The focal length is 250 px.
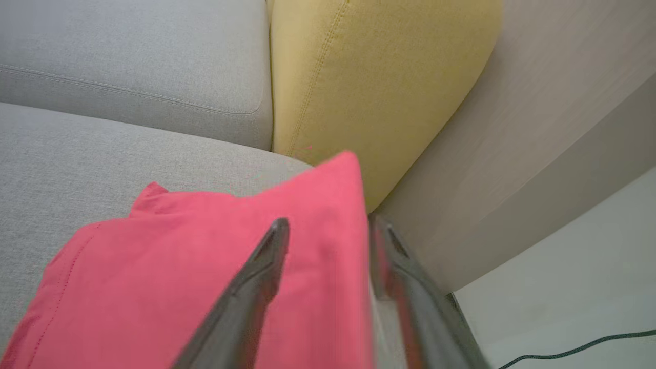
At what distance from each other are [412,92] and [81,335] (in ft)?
1.573

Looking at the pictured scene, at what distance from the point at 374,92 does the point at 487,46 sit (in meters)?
0.194

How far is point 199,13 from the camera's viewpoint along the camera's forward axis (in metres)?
0.655

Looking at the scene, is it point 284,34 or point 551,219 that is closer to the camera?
point 551,219

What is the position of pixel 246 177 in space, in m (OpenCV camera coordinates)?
(-0.106, -0.036, 0.325)

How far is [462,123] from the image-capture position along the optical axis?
475mm

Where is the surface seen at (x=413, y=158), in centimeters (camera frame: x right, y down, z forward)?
(18.2, -9.9, 53.7)

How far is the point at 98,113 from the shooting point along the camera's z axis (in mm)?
386

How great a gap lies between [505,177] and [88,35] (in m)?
0.741

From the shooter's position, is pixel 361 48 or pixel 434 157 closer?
pixel 361 48

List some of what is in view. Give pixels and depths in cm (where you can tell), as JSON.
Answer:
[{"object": "beige wall panel", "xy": [538, 154], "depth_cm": 35.6}, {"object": "yellow backrest", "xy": [374, 77], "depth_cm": 39.0}, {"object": "cable", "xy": [574, 351]}, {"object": "garment", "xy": [179, 267], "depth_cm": 17.8}]

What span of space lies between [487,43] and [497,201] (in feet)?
0.825

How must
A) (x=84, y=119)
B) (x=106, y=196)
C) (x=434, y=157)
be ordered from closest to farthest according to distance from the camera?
1. (x=106, y=196)
2. (x=84, y=119)
3. (x=434, y=157)

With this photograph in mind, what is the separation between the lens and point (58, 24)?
40.3 cm

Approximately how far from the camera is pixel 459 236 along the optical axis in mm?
461

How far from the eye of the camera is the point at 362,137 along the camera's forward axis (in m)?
0.469

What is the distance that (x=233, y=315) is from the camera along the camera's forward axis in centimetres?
6.6

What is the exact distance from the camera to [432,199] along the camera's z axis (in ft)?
1.721
